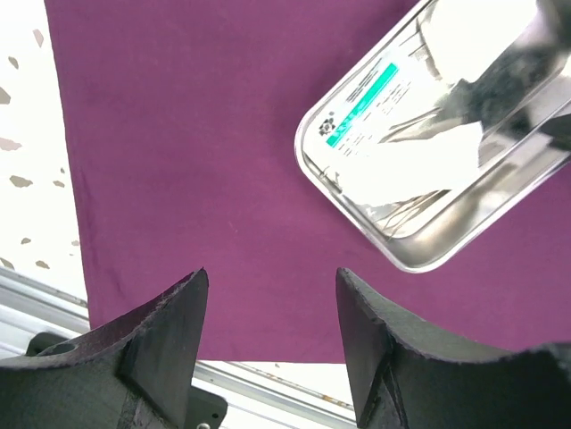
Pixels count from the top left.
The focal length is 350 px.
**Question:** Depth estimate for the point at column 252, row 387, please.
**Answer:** 35.3 cm

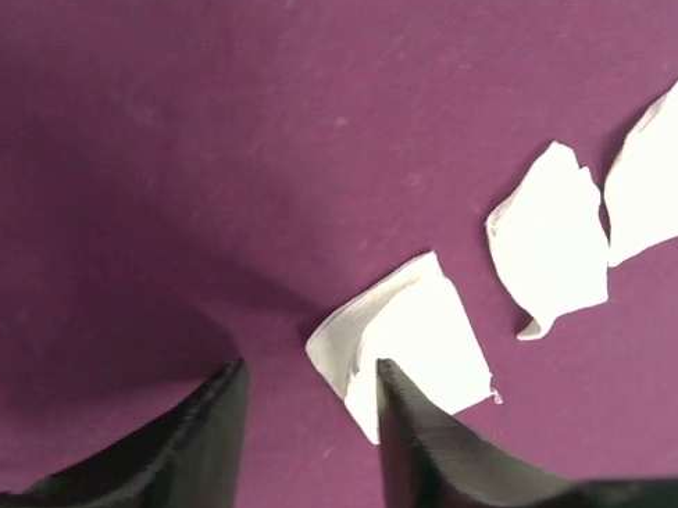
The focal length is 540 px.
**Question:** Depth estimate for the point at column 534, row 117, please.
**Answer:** 16.0 cm

